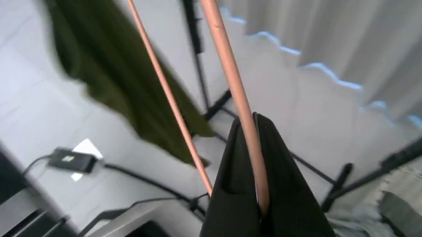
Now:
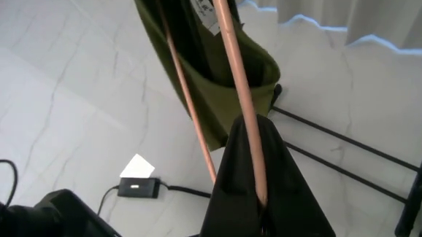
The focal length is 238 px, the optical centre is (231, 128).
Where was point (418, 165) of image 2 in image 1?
[334, 179]
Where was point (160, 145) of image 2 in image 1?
[106, 123]
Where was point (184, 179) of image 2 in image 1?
[122, 160]
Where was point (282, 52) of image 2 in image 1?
[242, 60]
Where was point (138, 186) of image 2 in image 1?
[73, 158]
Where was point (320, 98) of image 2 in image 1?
[266, 108]
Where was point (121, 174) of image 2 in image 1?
[57, 144]
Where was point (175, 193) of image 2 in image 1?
[110, 171]
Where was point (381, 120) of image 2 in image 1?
[312, 136]
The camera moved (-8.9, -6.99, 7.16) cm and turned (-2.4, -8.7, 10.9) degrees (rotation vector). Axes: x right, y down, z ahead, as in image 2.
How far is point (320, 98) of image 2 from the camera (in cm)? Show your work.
In image 1: (266, 108)
Lens distortion: small
Without the rotation = (266, 108) rotated by (2.4, 8.7, -10.9) degrees = (298, 87)
Shift in x = 298 - 320 = -22 px
Pixels from centre = 298 - 231 = 67 px
Depth = (focal length * move right - pixels from centre * move ahead) / shift = (238 * (-8.9) - 67 * 7.16) / (-22) = (-2118.2 - 479.72) / (-22) = -2597.92 / (-22) = 118.1 cm
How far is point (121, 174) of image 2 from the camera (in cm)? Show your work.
In image 1: (57, 144)
Lens distortion: small
Without the rotation = (57, 144) rotated by (2.4, 8.7, -10.9) degrees = (112, 159)
Shift in y = 159 - 174 = -15 px
Pixels from centre = 159 - 128 = 31 px
Depth = (focal length * move down - pixels from centre * move ahead) / shift = (238 * (-6.99) - 31 * 7.16) / (-15) = (-1663.62 - 221.96) / (-15) = -1885.58 / (-15) = 125.7 cm
